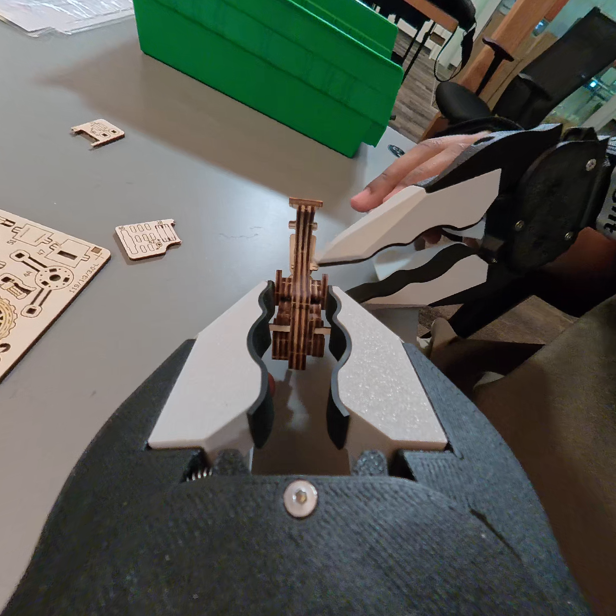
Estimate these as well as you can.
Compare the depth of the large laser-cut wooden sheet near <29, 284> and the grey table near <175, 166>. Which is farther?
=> the grey table
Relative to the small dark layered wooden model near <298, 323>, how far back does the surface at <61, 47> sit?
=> about 12.2 cm
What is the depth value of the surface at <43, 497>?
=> about 10.9 cm
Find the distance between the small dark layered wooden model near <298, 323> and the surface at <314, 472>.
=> about 8.6 cm
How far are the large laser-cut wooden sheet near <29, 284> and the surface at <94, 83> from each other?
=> about 22.2 cm
